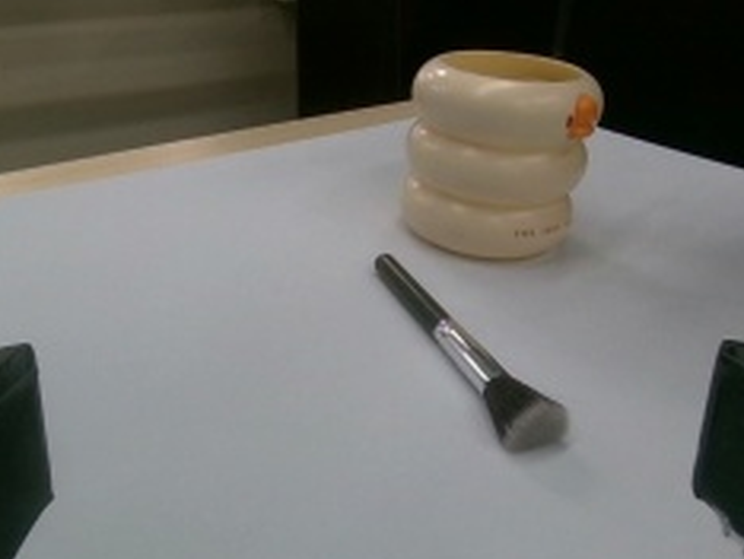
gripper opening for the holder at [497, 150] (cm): 10
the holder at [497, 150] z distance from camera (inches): 14
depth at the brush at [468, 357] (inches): 11
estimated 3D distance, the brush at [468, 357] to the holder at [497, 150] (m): 0.13
